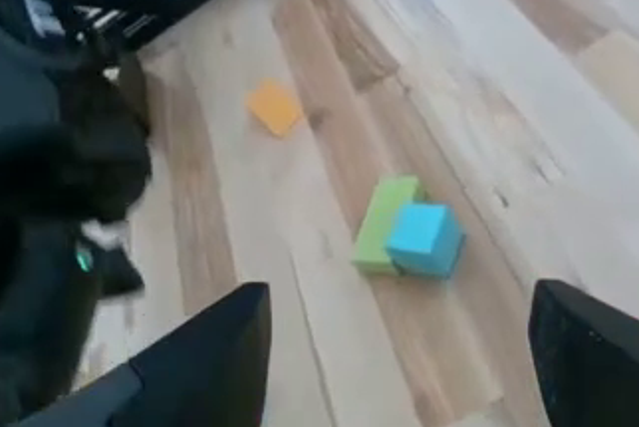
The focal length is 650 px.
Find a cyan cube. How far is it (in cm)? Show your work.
Position in the image: (425, 239)
Edge pixels: (414, 274), (437, 206)
Apparent size = √((437 - 414)² + (274 - 206)²) = 72 px
Physical size ≈ 4.0 cm
Distance = focal length · physical size / apparent size = 650 · 4.0 / 72 = 36.1 cm
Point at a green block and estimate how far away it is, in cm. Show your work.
Position in the image: (399, 189)
Edge pixels: (370, 271), (403, 177)
Apparent size = √((403 - 370)² + (271 - 177)²) = 100 px
Physical size ≈ 6.3 cm
Distance = focal length · physical size / apparent size = 650 · 6.3 / 100 = 41.0 cm
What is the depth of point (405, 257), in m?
0.36
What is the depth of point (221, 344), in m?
0.08
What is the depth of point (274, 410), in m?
0.37
